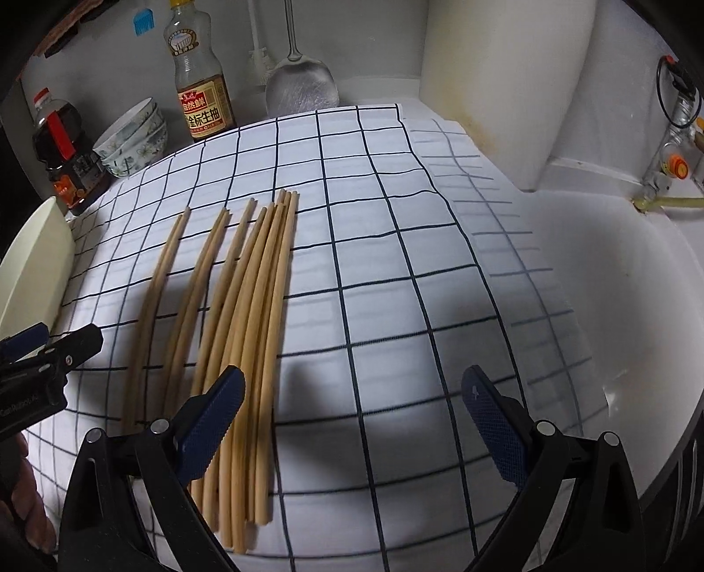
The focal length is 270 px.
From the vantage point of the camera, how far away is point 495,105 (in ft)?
0.673

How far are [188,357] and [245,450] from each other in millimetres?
71

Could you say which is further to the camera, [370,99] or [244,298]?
[370,99]

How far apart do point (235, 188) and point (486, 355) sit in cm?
25.5

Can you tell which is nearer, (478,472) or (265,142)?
(478,472)

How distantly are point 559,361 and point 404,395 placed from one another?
11.1cm

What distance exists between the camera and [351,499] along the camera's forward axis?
0.358 ft

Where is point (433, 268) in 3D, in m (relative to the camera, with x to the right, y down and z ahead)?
(0.053, -0.022, 0.175)

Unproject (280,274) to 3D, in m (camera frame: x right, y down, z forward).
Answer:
(-0.048, -0.017, 0.174)

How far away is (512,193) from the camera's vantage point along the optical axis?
0.224m

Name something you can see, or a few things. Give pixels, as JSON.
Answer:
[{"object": "gas valve", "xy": [673, 165]}]

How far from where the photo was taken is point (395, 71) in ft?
1.037

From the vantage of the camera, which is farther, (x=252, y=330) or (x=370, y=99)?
(x=370, y=99)

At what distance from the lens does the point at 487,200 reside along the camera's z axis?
21.5 cm

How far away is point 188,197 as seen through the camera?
9.15 inches

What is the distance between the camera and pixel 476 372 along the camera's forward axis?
0.098m

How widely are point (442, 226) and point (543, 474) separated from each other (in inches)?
7.00

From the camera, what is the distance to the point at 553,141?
6.68 inches
